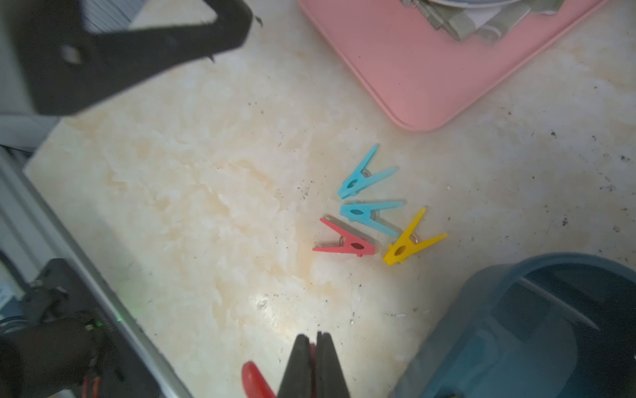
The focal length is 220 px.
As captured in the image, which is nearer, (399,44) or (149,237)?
(399,44)

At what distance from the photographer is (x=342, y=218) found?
213mm

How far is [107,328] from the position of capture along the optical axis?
233 mm

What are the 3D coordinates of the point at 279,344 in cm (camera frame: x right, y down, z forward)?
(-3.3, 12.1, 21.0)

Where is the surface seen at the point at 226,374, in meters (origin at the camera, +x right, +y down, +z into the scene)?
(-0.085, 0.152, 0.216)

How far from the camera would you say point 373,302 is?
199 millimetres

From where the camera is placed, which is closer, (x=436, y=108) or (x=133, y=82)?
(x=133, y=82)

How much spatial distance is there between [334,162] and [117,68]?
0.174m

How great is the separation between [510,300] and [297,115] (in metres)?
0.245

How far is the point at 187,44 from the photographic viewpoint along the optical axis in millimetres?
80

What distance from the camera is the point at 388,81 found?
0.724 feet

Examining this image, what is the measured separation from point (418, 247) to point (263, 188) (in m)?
0.156

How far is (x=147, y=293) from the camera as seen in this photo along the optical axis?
242 millimetres

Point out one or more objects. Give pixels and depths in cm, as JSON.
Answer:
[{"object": "storage box", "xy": [515, 327], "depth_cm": 17.7}, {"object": "red clothespin", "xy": [256, 380], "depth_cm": 8.7}]

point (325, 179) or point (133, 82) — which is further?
point (325, 179)

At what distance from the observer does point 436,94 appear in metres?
0.210

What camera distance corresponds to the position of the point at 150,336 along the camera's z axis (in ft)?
0.770

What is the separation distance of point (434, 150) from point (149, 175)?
310mm
